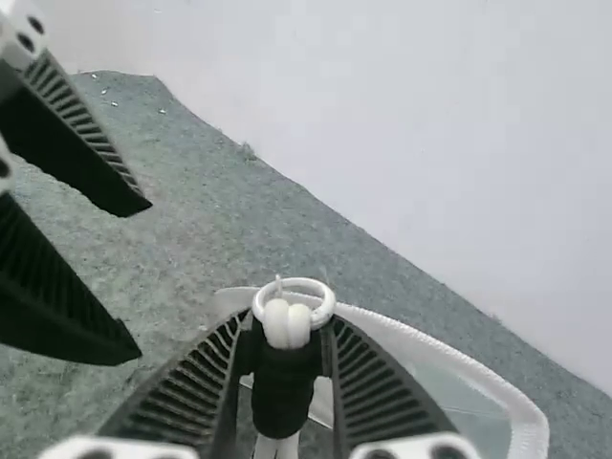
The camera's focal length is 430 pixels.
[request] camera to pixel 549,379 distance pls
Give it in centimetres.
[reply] 44.1 centimetres.
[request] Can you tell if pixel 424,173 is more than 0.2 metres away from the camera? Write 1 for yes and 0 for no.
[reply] 1
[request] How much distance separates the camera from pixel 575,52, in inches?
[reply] 15.4 inches.
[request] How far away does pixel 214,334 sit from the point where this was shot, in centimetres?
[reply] 11.5 centimetres.
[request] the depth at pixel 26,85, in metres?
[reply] 0.115 metres.
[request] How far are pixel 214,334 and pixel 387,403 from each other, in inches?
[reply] 2.0 inches.
